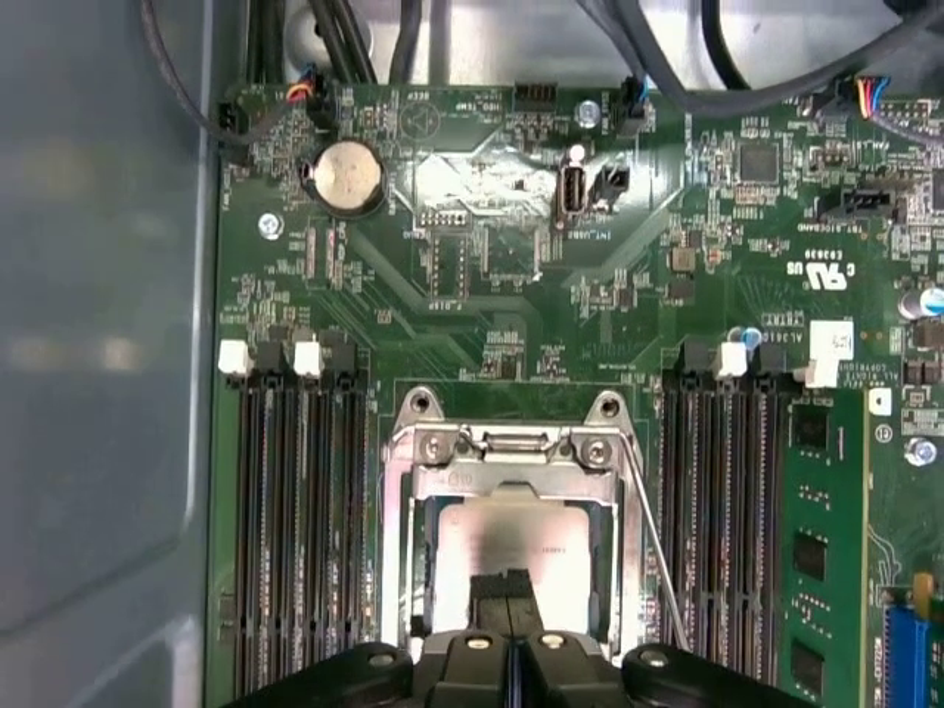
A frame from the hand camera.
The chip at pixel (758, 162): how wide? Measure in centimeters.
Width-wise, the chip at pixel (758, 162) comes in at 1.1 centimeters.

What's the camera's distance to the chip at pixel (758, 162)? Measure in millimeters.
The chip at pixel (758, 162) lies at roughly 174 millimeters from the camera.

